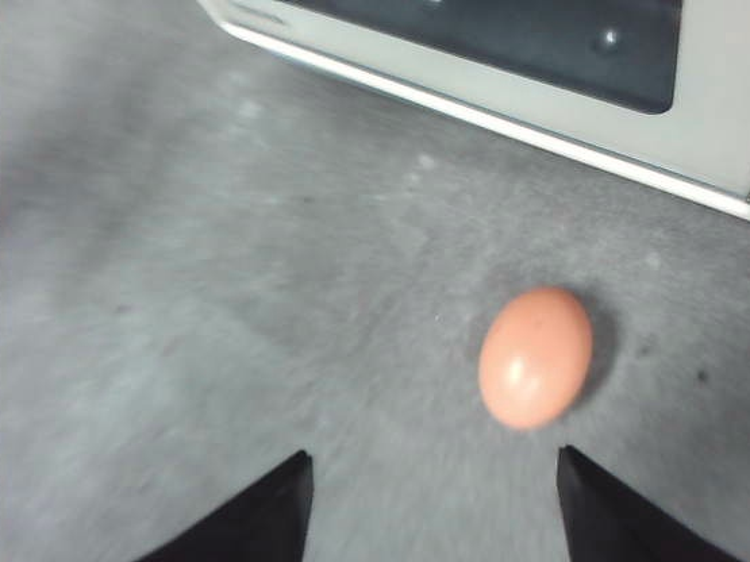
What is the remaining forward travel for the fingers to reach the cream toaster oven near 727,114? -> 10.1 centimeters
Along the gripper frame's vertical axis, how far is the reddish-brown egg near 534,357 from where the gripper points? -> Down: 2.6 centimeters
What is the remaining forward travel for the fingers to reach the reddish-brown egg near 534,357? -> 11.1 centimeters
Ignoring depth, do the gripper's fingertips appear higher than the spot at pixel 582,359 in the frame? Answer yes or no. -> No
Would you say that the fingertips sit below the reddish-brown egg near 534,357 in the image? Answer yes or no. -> Yes
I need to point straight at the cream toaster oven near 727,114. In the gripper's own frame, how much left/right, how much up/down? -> Right: 9.2 centimeters, up: 6.4 centimeters
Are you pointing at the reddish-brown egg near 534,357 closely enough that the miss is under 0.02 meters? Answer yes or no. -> No
